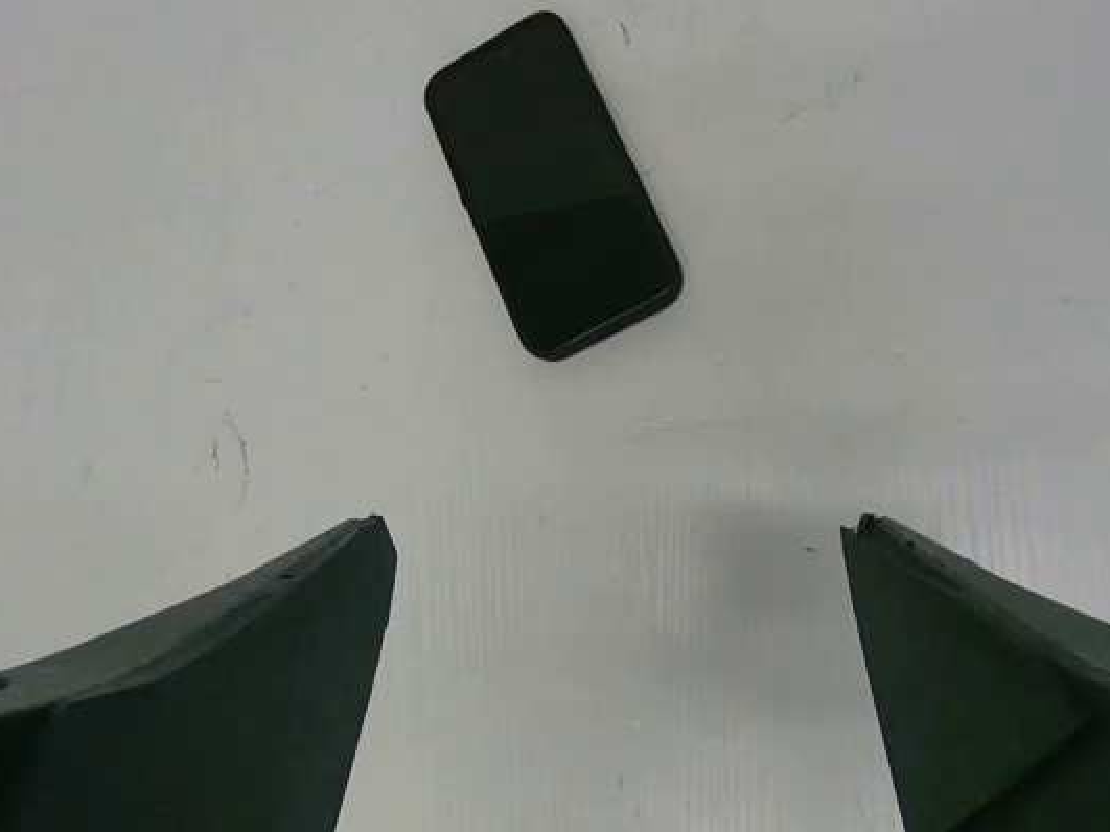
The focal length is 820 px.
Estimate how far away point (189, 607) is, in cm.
9.8
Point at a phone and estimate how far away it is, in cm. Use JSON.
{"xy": [577, 253], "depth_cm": 34.8}
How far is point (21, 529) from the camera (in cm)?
41.8
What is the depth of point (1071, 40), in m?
0.316
